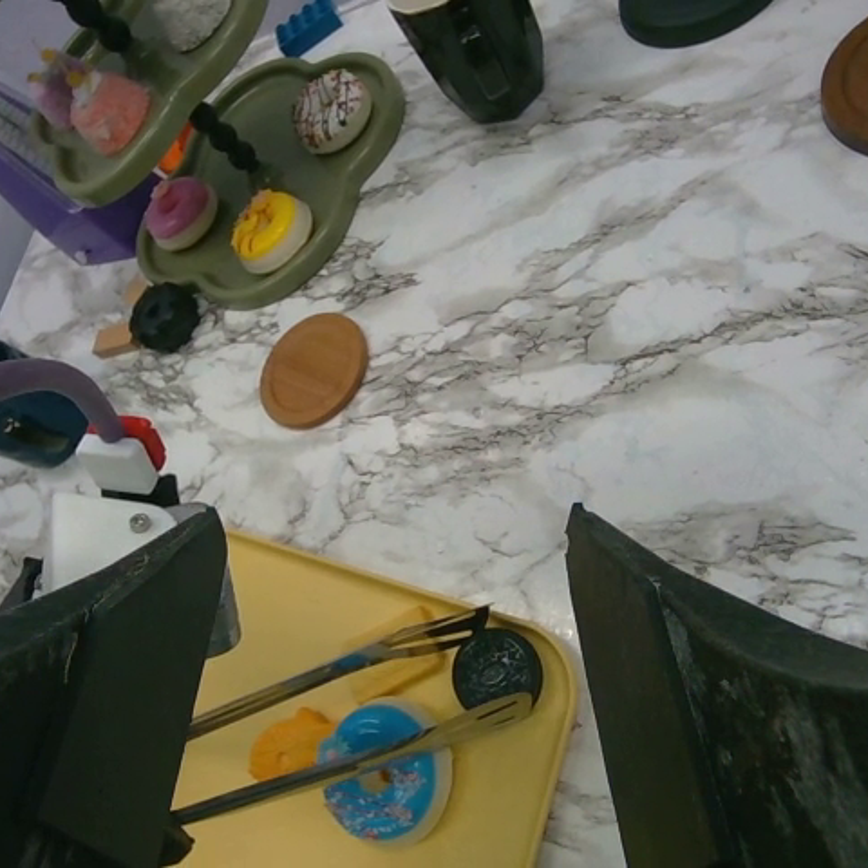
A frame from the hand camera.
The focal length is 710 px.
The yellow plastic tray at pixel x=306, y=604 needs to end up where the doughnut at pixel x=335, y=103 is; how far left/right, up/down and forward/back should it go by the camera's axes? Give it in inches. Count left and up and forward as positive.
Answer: (0.0, 14.6, 5.2)
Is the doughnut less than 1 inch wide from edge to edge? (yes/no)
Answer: No.
